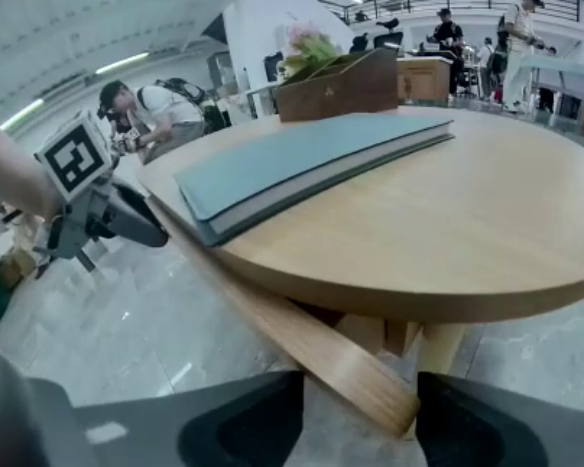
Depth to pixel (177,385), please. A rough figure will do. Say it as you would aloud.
Five hundred thirteen millimetres

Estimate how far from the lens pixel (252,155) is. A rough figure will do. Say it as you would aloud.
One hundred fifty-eight millimetres

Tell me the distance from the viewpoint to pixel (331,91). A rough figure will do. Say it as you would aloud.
Three hundred twenty millimetres

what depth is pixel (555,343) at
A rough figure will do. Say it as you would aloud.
Two hundred twenty-seven millimetres

